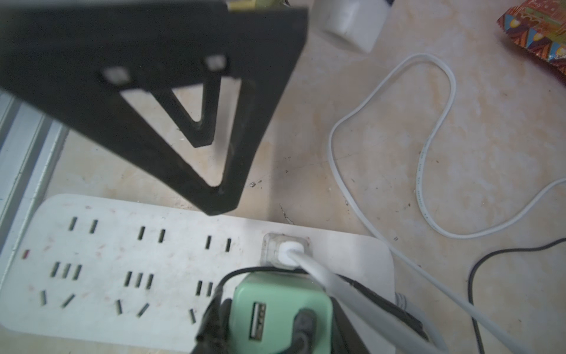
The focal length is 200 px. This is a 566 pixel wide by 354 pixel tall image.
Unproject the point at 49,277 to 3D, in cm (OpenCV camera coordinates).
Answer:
(-14.1, 5.3, 12.1)

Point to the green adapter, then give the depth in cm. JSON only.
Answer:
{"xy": [282, 306], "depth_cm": 7.4}

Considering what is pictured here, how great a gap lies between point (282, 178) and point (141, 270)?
0.376 feet

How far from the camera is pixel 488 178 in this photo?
0.594 ft

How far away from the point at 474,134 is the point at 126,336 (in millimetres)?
319

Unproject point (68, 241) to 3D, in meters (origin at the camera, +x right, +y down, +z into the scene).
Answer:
(-0.136, 0.034, 0.127)

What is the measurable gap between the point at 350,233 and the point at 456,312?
97 millimetres

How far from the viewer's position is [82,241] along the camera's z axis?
128mm

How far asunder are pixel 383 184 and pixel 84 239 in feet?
0.735

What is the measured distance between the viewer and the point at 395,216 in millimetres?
166

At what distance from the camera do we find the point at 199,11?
0.042 metres

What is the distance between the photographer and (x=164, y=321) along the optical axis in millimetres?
122

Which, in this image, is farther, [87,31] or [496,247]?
[496,247]

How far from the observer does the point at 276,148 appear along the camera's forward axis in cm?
17.6

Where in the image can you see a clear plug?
(286, 249)

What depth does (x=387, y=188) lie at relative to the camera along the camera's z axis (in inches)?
6.78

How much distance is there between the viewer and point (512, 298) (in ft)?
0.507

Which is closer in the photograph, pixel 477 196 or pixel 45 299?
pixel 45 299

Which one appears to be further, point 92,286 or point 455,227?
point 455,227
